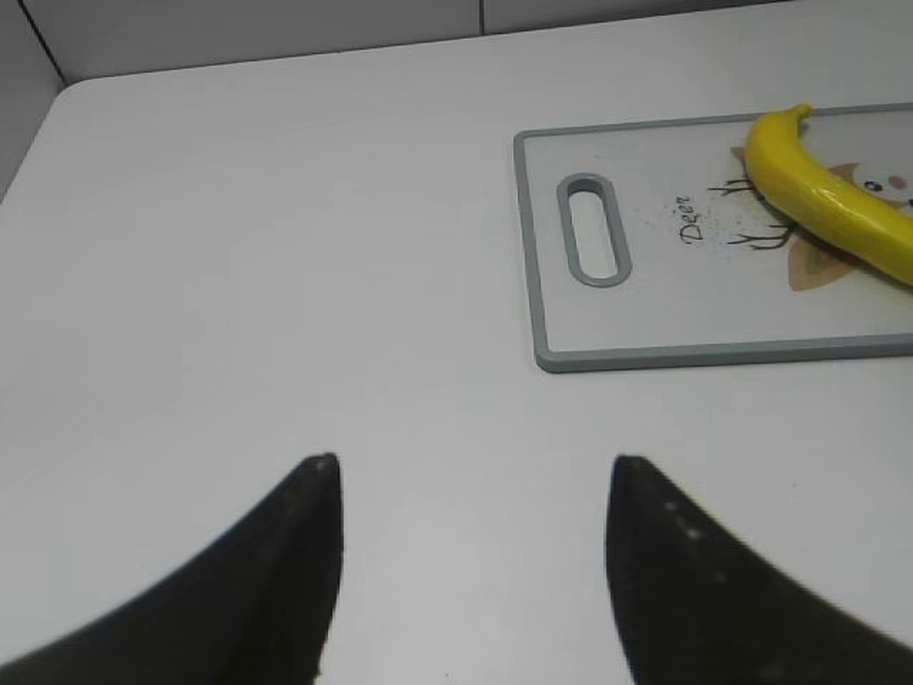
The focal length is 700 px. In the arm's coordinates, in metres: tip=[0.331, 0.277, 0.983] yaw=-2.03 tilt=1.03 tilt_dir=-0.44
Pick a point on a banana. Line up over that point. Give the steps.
Banana: at (816, 199)
Going straight down, the gripper lands: below the picture
Gap right in the picture ≈ 0.212 m
Gap up in the picture ≈ 0.287 m
Picture right, in the arm's axes = (cos(yaw), sin(yaw)) = (cos(-2.03), sin(-2.03)) = (-0.443, -0.896)
Picture up, in the arm's axes = (-sin(yaw), cos(yaw)) = (0.896, -0.443)
Move = gap right × picture right + gap up × picture up = 0.212 × (-0.443, -0.896) + 0.287 × (0.896, -0.443) = (0.163, -0.317) m
New position = tip + move = (0.331, 0.277) + (0.163, -0.317) = (0.494, -0.040) m
Distance to move = √(0.163² + (-0.317)²) = 0.356 m
Lined up before moving (within 0.02 m)? 0.356 ≥ 0.02, so no
